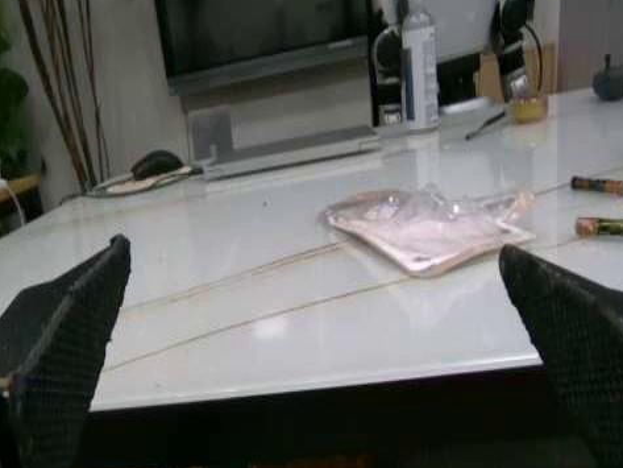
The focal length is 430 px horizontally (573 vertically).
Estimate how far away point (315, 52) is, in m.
2.31
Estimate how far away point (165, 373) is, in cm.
27.1
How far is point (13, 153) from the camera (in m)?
2.60
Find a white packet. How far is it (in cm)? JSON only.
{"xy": [426, 231], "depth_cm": 35.2}
